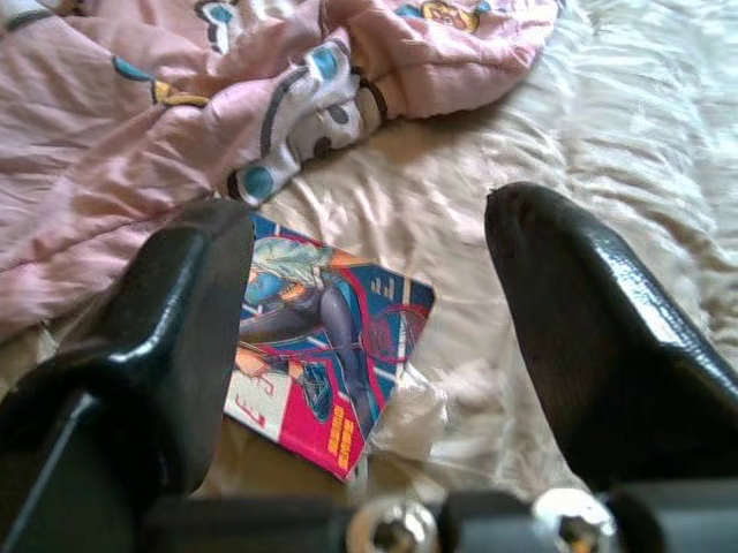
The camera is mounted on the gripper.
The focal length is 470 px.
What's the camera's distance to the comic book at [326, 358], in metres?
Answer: 0.326 metres
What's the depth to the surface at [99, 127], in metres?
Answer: 0.397 metres
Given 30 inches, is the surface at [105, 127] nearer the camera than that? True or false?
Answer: True
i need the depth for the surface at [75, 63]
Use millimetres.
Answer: 390 millimetres
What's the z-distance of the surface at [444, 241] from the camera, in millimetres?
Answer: 401 millimetres
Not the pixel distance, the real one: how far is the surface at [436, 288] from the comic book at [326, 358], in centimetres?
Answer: 10.8 centimetres
